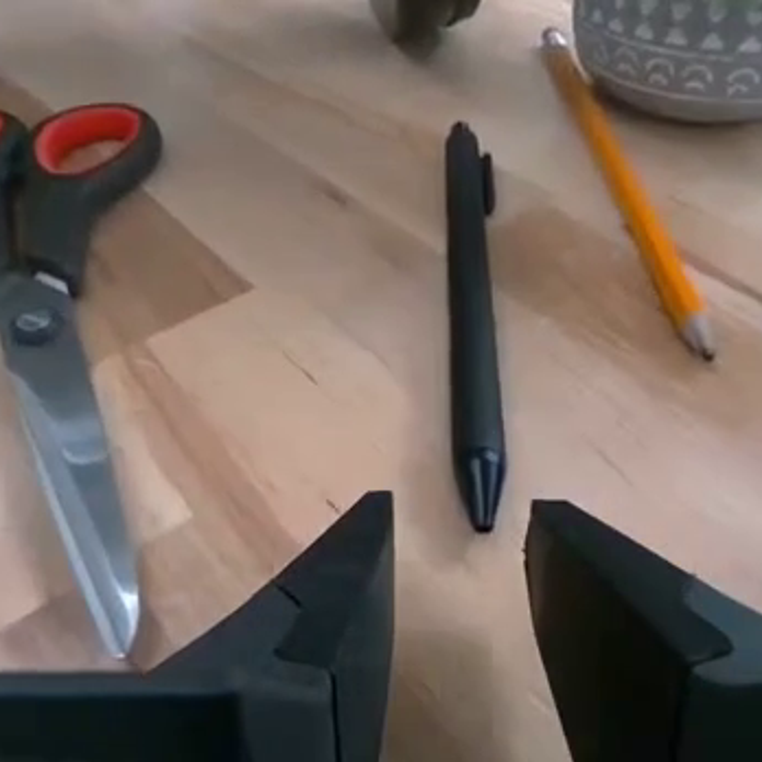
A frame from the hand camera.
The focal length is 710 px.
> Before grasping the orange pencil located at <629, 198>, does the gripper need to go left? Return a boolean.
false
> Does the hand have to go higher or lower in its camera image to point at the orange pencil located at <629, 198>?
up
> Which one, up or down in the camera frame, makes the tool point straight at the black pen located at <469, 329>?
up
